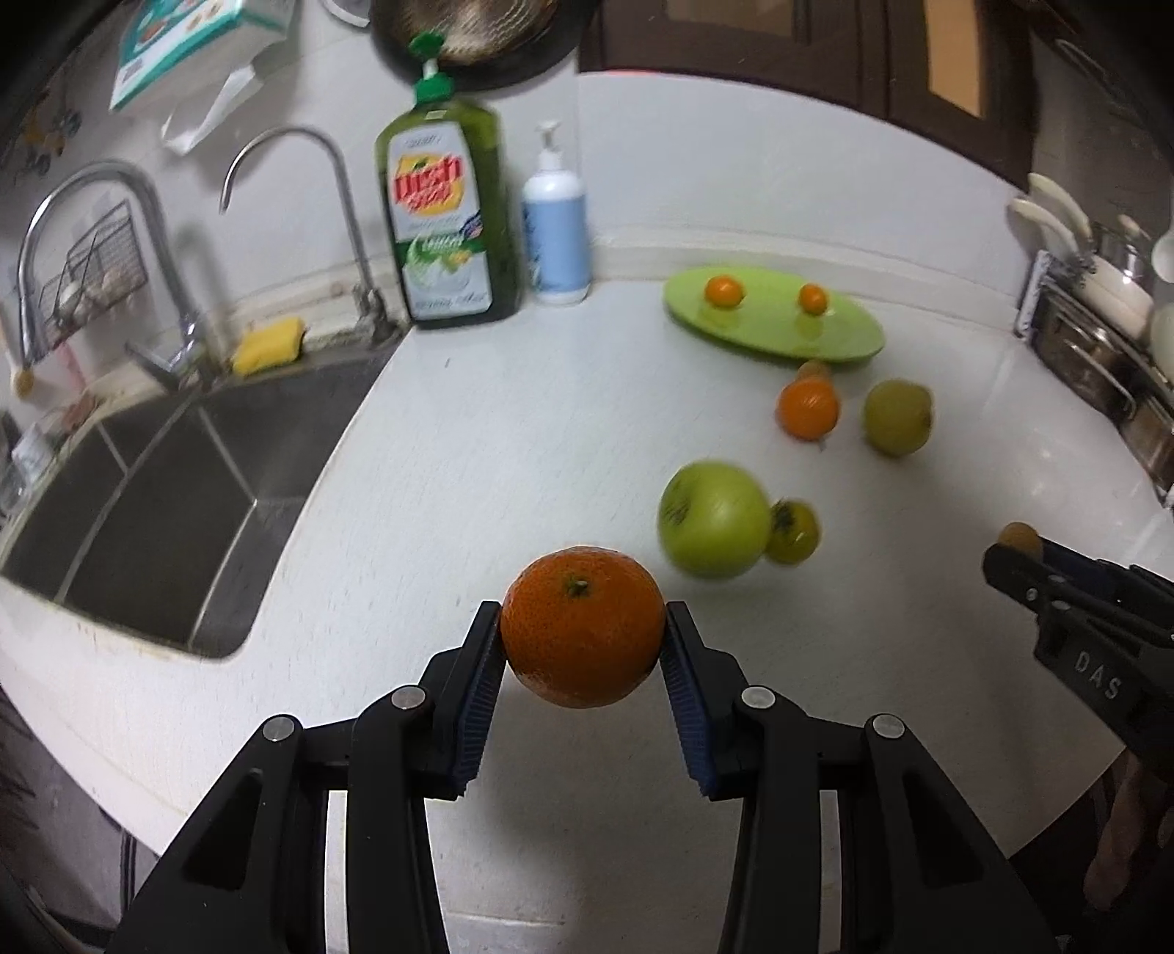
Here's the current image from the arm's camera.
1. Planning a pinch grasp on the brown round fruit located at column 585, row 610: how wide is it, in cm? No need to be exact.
About 4cm, judging by the image.
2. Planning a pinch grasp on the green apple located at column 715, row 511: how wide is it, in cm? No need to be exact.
About 5cm, judging by the image.
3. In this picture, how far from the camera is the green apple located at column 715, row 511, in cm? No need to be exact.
Close to 17cm.
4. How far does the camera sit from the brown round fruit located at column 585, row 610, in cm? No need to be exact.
It's about 10cm away.
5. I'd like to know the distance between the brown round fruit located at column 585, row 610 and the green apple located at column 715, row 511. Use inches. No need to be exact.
About 4in apart.
